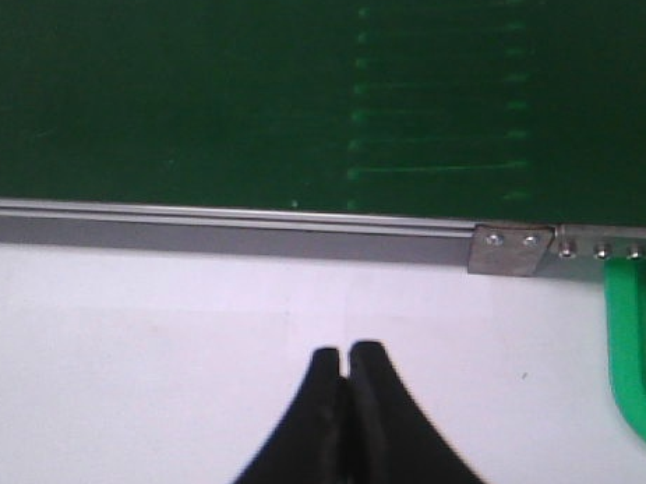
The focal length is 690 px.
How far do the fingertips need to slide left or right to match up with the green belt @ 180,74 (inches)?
3.3in to the left

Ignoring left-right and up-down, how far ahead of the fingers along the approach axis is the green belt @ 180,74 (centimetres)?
around 24.1cm

